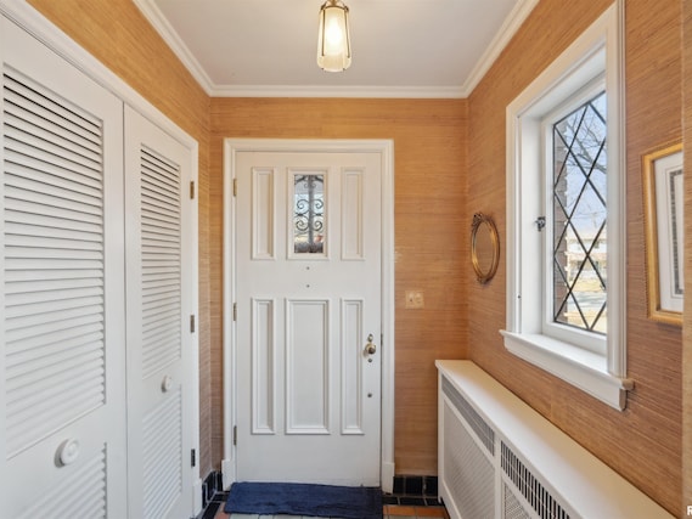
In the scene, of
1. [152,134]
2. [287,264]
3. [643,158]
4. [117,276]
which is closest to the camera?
[643,158]

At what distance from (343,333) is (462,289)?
0.76 meters

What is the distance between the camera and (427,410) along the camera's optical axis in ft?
6.63

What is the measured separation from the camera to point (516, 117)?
146 cm

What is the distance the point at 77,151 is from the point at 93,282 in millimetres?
401

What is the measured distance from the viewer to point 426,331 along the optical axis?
79.4 inches

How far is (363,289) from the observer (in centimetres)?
202

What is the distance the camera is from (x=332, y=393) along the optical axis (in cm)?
202

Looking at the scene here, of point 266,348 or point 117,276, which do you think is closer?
point 117,276

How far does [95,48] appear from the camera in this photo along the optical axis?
1.05 metres

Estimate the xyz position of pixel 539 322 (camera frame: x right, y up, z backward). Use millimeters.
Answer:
(823, -270, -1463)

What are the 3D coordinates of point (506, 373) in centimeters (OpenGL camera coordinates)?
(72, -52, -155)

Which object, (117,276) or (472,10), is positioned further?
(472,10)

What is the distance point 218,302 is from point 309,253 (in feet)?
2.00

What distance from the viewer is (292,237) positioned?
202 centimetres

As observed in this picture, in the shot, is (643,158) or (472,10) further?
(472,10)

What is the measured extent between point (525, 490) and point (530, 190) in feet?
3.63

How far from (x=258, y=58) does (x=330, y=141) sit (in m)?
0.55

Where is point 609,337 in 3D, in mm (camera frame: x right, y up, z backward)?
(716, -212, -938)

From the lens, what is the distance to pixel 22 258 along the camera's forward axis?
0.81 metres

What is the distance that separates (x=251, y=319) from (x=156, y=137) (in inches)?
42.8

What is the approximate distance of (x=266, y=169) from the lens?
201cm

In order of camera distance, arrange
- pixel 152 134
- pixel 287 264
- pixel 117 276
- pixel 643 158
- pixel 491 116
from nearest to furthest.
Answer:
pixel 643 158 < pixel 117 276 < pixel 152 134 < pixel 491 116 < pixel 287 264
